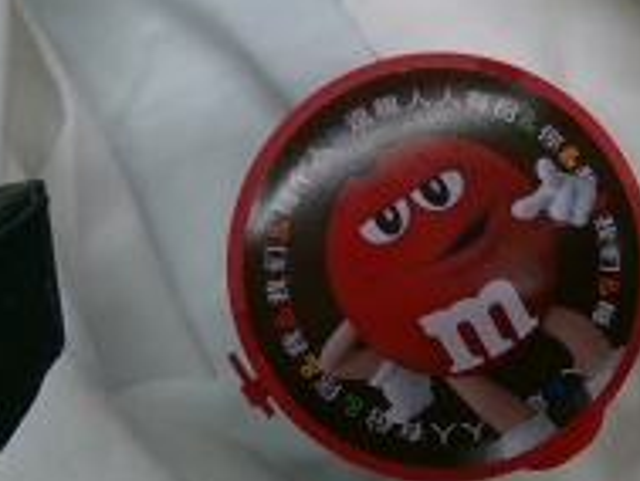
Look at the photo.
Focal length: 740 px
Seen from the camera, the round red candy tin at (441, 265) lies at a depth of 0.11 meters.
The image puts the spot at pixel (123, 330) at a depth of 0.18 meters.
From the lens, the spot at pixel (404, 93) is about 0.11 meters away.
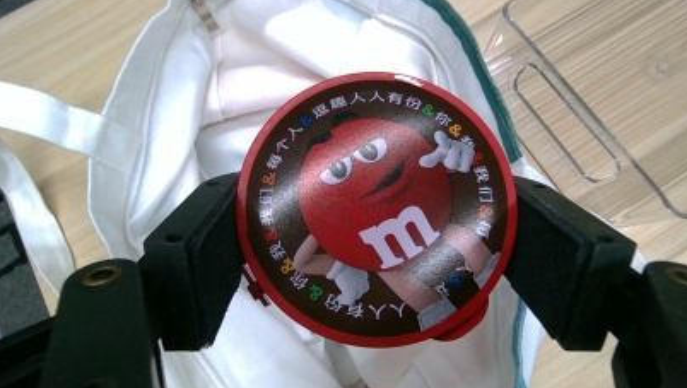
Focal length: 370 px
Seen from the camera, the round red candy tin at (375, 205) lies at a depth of 0.08 meters.
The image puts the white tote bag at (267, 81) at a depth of 0.28 meters.
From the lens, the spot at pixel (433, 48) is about 0.24 meters away.
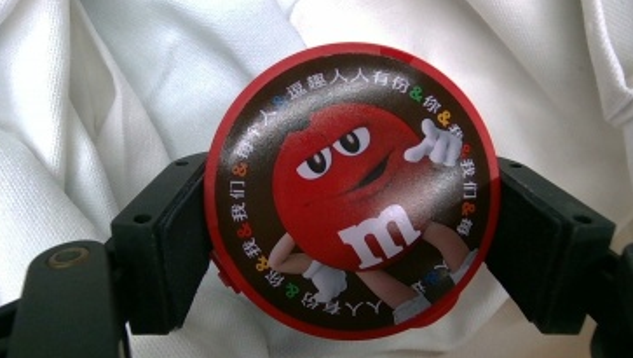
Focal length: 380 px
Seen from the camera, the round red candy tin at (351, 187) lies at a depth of 0.07 meters.
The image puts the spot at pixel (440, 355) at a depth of 0.14 meters.
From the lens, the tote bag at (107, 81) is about 0.15 meters away.
